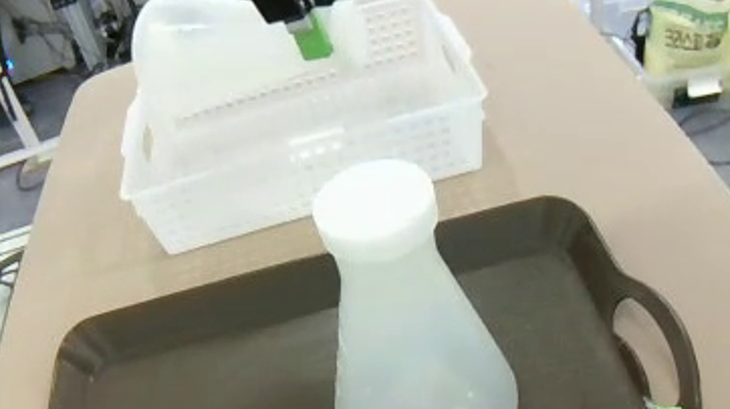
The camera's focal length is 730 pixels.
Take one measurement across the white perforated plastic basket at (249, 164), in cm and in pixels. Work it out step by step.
Physical size ≈ 28.7 cm
Opposite edges: (123, 168), (472, 70)
Size in the image = √((472 - 123)² + (168 - 70)²) = 362 px
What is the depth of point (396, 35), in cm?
68.3
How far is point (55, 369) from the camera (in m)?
0.471
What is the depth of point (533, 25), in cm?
73.5
